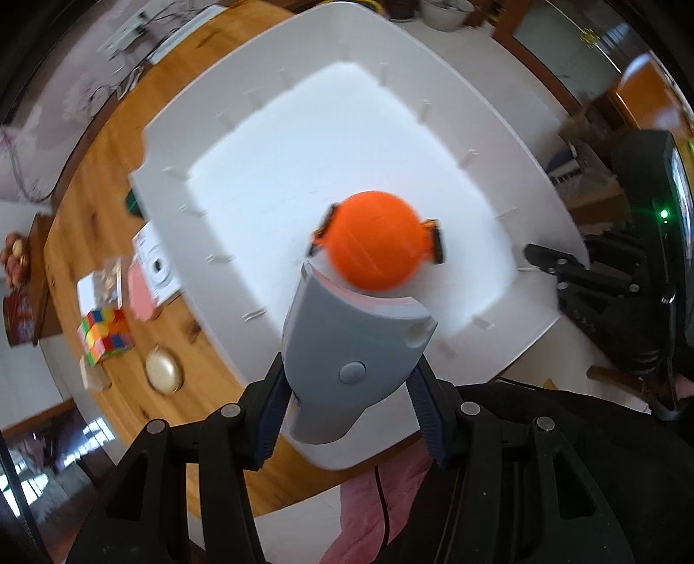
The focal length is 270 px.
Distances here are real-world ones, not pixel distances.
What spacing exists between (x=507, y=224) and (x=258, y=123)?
0.862 feet

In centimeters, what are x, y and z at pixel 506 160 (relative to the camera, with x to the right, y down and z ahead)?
(11.7, -9.6, 15.5)

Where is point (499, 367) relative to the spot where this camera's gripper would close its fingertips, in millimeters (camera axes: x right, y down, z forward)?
(97, 14, 15)

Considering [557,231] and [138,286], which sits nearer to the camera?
[557,231]

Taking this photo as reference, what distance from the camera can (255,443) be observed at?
66 millimetres

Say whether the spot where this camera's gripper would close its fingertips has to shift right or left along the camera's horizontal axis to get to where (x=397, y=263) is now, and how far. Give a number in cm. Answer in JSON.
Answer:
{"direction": "right", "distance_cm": 3.5}

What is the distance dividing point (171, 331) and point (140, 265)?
0.08 metres

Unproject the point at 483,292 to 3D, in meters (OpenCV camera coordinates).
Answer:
(0.124, 0.002, 0.223)

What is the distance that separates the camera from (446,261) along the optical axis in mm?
224

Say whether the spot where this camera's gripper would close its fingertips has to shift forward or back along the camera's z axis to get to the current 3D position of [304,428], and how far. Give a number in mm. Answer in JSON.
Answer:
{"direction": "back", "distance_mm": 20}

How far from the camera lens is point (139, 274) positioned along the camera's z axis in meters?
0.23

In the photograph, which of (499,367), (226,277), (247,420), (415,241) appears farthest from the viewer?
(226,277)

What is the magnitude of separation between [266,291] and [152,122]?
192 millimetres

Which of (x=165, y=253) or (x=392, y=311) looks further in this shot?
(x=165, y=253)

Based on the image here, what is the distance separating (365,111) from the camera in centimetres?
21.8

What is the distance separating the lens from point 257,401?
0.08 metres

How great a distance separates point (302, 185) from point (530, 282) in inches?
8.81

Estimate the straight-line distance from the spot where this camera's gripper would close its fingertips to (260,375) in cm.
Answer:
7.7

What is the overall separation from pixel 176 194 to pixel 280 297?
0.465 feet

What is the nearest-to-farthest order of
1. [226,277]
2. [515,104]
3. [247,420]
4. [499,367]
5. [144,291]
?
[247,420]
[499,367]
[226,277]
[144,291]
[515,104]

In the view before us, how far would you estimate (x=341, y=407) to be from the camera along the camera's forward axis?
10.2cm

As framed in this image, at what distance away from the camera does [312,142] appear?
0.22 m

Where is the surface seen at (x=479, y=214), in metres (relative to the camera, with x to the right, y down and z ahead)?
(0.121, -0.070, 0.218)

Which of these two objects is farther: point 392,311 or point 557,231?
point 557,231

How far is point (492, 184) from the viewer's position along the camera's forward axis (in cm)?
18.9

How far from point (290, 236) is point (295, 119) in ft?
0.40

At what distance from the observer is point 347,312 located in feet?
0.28
